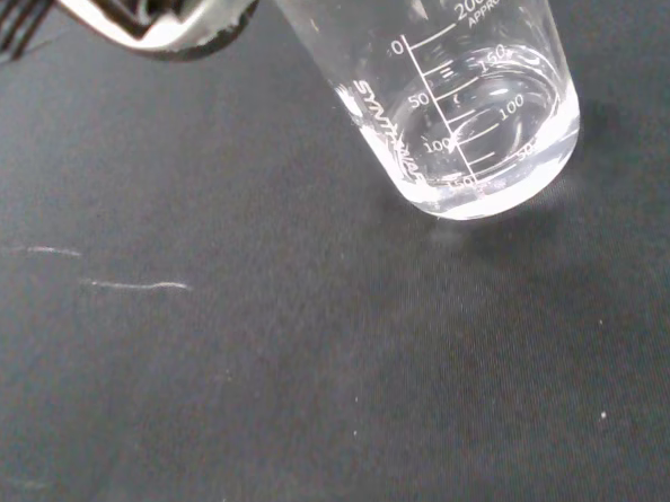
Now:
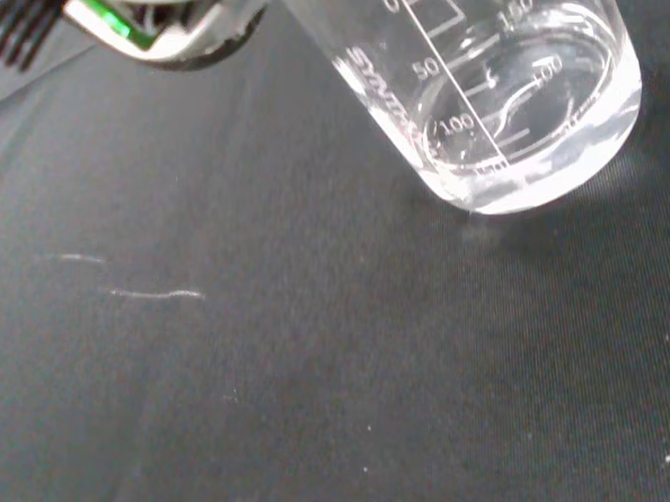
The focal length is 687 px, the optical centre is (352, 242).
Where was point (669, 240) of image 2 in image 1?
[602, 245]
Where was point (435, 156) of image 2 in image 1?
[416, 169]
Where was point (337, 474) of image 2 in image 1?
[329, 437]
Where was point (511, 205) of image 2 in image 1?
[471, 213]
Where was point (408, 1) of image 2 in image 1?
[411, 48]
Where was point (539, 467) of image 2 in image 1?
[502, 425]
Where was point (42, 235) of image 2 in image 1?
[8, 227]
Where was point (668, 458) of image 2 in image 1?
[603, 414]
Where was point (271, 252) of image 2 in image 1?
[254, 248]
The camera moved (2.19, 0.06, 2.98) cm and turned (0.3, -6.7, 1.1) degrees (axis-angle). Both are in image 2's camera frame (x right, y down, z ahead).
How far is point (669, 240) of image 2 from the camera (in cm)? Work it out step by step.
Match in image 1: (602, 245)
Lens distortion: small
Corrected for the turn = (602, 245) rotated by (-0.3, 6.7, -1.1) degrees = (698, 243)
Shift in x = 698 - 669 = 29 px
Pixels from centre = 698 - 352 = 346 px
Depth = (focal length * move right - pixels from centre * move ahead) / shift = (687 * 2.19 - 346 * 2.98) / 29 = (1504.53 - 1031.08) / 29 = 473.45 / 29 = 16.3 cm
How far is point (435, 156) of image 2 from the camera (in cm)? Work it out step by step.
Match in image 1: (416, 169)
Lens distortion: small
Corrected for the turn = (416, 169) rotated by (-0.3, 6.7, -1.1) degrees = (497, 169)
Shift in x = 497 - 435 = 62 px
Pixels from centre = 497 - 352 = 145 px
Depth = (focal length * move right - pixels from centre * move ahead) / shift = (687 * 2.19 - 145 * 2.98) / 62 = (1504.53 - 432.1) / 62 = 1072.43 / 62 = 17.3 cm
